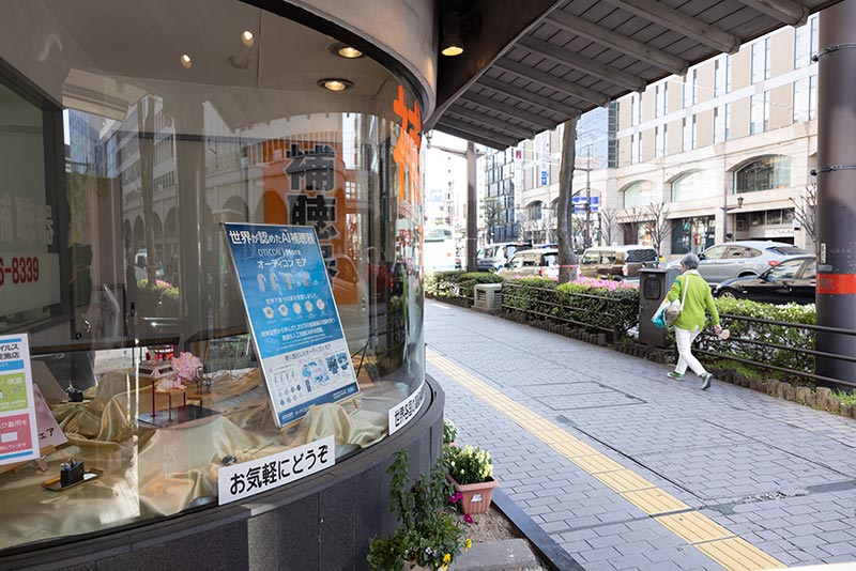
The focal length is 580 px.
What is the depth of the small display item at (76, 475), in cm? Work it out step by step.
Opposite edges: (44, 488), (98, 469)
True size ~ 26.2 cm
Apparent size = sqrt((98 - 44)**2 + (488 - 469)**2) = 57 px
Depth = focal length * true size / apparent size = 580 * 26.2 / 57 = 266.6 cm
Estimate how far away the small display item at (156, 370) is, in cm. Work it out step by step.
Opposite edges: (138, 371), (173, 370)
True size ~ 19.4 cm
Apparent size = sqrt((173 - 138)**2 + (371 - 370)**2) = 35 px
Depth = focal length * true size / apparent size = 580 * 19.4 / 35 = 321.5 cm
